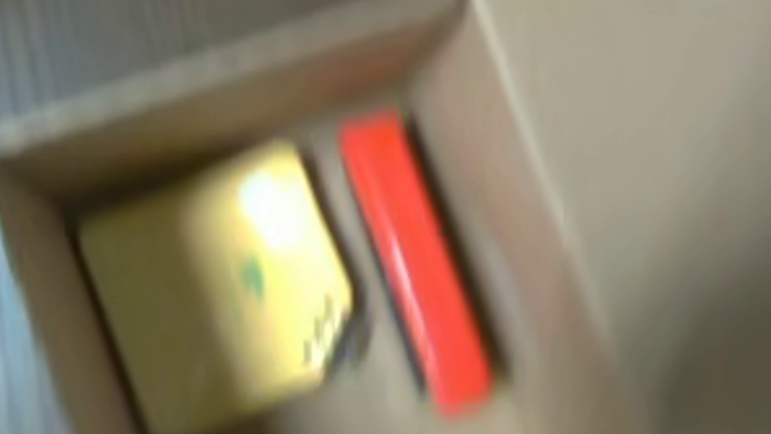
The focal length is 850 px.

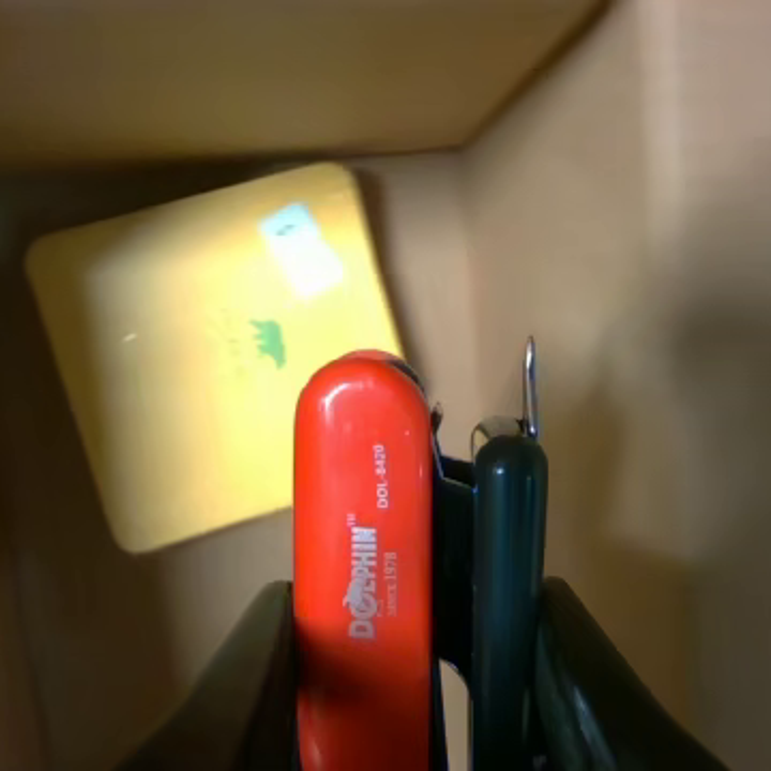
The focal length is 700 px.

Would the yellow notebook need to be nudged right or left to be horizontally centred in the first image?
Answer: right
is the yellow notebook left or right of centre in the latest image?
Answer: left
